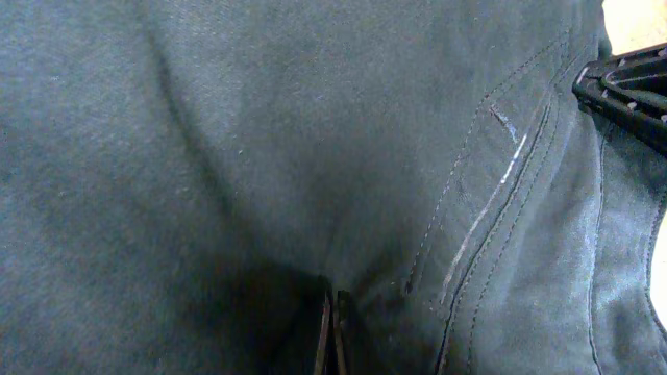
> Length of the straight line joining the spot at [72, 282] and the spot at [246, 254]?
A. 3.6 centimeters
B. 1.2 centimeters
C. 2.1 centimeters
A.
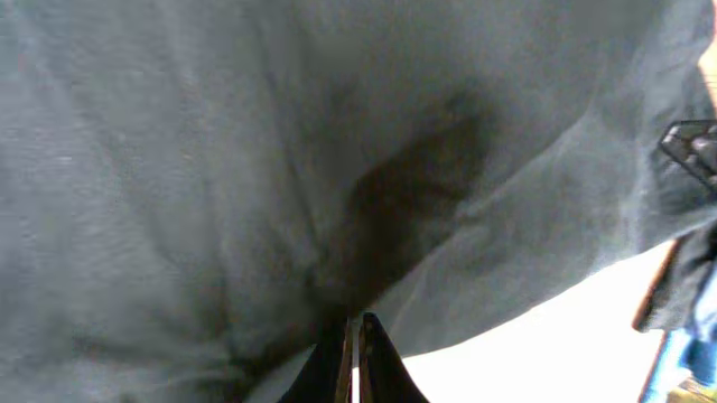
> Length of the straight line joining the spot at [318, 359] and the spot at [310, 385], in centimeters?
0.9 centimeters
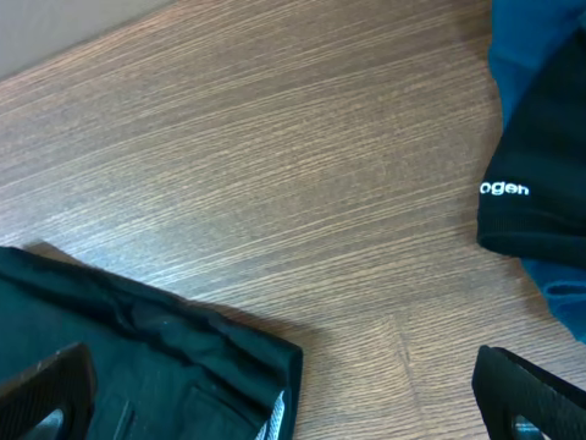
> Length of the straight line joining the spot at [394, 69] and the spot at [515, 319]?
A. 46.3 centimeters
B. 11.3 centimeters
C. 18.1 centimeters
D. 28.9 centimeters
C.
